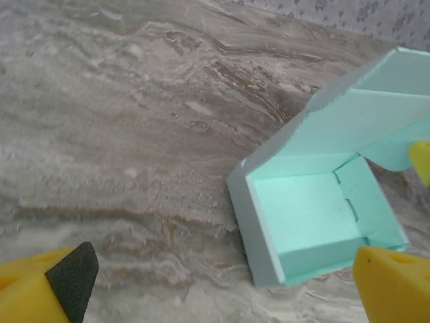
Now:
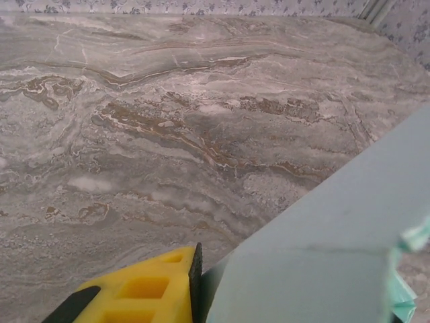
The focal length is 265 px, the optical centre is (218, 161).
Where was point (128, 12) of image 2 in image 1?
[235, 2]
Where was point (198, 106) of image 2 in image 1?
[278, 82]
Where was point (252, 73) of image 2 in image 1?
[324, 71]
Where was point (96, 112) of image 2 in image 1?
[207, 64]
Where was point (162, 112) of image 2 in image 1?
[252, 78]
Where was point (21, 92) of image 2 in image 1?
[161, 38]
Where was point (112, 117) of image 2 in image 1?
[217, 71]
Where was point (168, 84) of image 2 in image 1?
[259, 60]
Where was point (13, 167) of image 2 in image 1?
[153, 82]
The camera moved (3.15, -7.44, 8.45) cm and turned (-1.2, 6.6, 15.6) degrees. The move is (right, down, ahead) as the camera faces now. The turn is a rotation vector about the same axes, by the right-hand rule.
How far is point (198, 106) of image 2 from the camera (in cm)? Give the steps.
Match in image 1: (278, 82)
Lens distortion: small
Corrected for the turn = (278, 82) rotated by (1.2, -6.6, -15.6) degrees = (223, 68)
Shift in y = 68 - 106 = -38 px
Pixels from centre = 68 - 161 = -93 px
Depth = (focal length * move down - pixels from centre * move ahead) / shift = (265 * (-7.44) - (-93) * 8.45) / (-38) = (-1971.6 - (-785.85)) / (-38) = -1185.75 / (-38) = 31.2 cm
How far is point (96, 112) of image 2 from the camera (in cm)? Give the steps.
Match in image 1: (207, 64)
Lens distortion: small
Corrected for the turn = (207, 64) rotated by (1.2, -6.6, -15.6) degrees = (149, 67)
Shift in x = 149 - 96 = 53 px
Pixels from centre = 149 - 218 = -69 px
Depth = (focal length * move right - pixels from centre * move ahead) / shift = (265 * 3.15 - (-69) * 8.45) / 53 = (834.75 - (-583.05)) / 53 = 1417.8 / 53 = 26.8 cm
